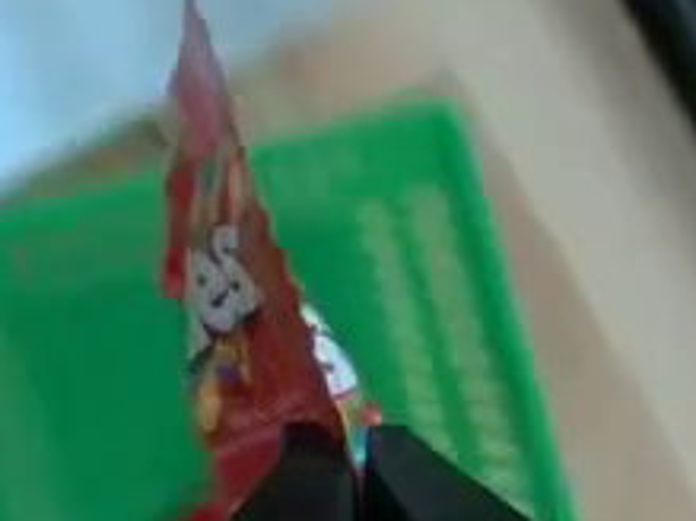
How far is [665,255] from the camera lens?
28.6 cm

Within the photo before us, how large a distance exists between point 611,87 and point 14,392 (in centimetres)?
17.8

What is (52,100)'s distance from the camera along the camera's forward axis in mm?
239

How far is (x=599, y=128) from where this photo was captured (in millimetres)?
283

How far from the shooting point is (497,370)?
22.0 centimetres

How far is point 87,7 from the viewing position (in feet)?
0.80

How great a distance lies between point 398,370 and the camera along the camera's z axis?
0.24 m

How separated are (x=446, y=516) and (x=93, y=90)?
18.4 cm

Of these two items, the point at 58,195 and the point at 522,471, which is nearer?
the point at 58,195

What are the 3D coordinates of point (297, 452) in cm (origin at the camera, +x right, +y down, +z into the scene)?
(-0.5, 1.8, 9.5)

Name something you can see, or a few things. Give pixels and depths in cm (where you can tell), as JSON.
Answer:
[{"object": "green bin", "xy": [446, 344], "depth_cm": 23.3}, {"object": "red packet", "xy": [239, 328]}]

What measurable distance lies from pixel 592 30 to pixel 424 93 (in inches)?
2.03

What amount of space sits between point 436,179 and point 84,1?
0.314 ft

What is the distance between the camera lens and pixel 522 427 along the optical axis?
216mm

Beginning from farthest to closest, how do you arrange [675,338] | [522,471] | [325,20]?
[675,338], [325,20], [522,471]

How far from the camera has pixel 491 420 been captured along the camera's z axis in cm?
22.8

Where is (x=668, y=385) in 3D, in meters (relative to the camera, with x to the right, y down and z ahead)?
(0.086, 0.034, 0.284)

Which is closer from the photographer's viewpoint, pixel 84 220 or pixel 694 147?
pixel 84 220
